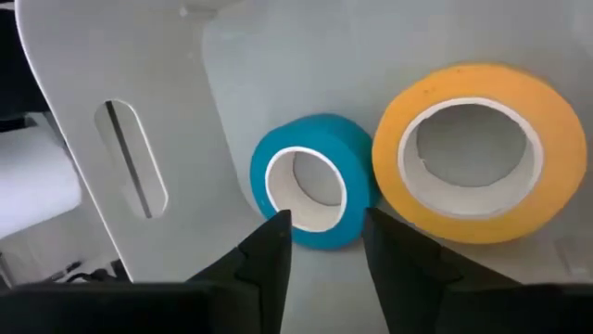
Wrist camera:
Sweeping the gripper from the image's right edge toward its left edge, which object does it meet first, the yellow tape roll located at (491, 213) or the blue roll located at (324, 135)? Answer: The yellow tape roll
If a tool sweeps the blue roll located at (324, 135) rightward in the camera image, does the blue roll located at (324, 135) get closer to the yellow tape roll located at (491, 213)? Answer: Yes
